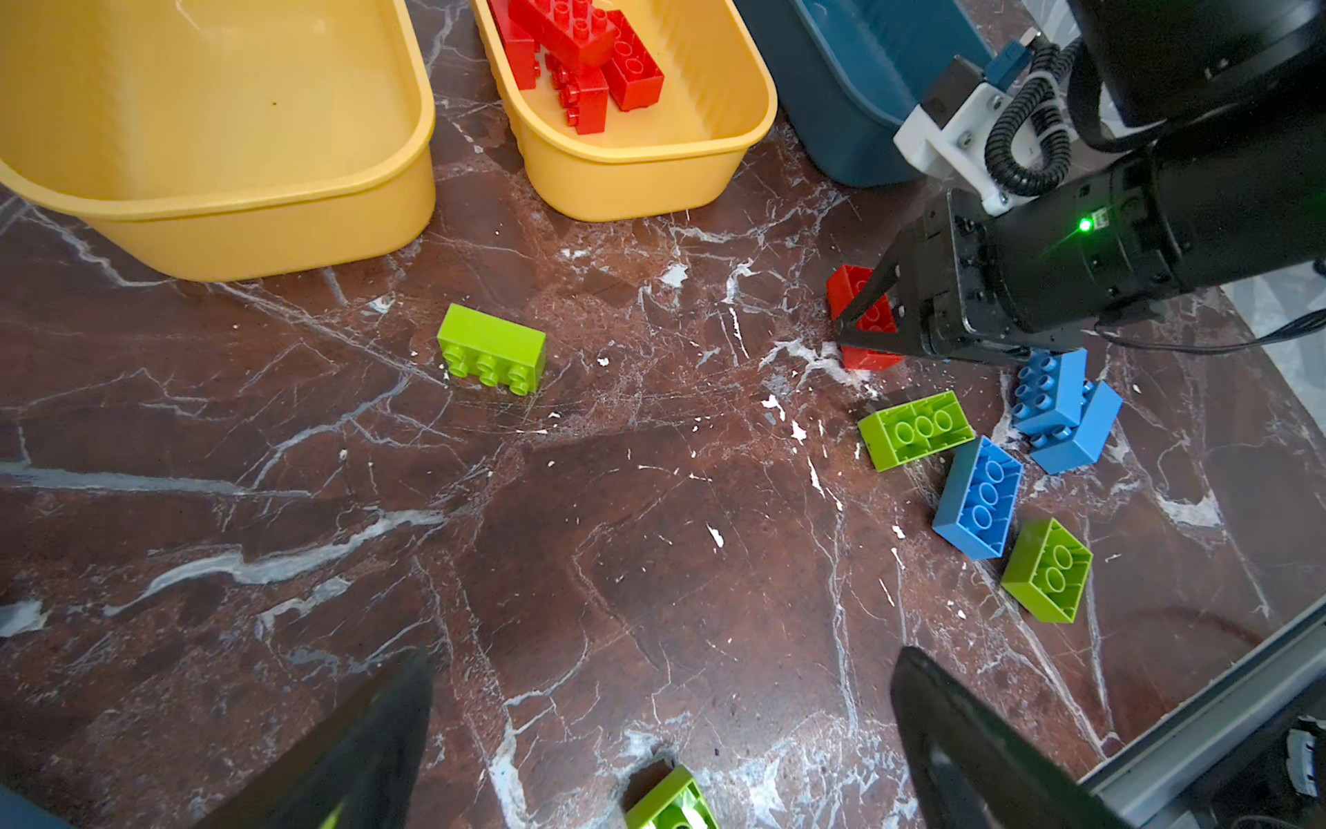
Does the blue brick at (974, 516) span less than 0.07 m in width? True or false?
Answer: true
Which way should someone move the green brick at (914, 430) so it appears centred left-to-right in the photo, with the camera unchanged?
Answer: left
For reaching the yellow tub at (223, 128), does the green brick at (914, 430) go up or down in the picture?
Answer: up
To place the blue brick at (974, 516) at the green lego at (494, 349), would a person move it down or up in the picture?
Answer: up
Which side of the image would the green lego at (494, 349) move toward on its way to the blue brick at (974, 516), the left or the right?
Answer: right
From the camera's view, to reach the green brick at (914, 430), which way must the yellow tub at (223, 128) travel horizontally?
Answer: right
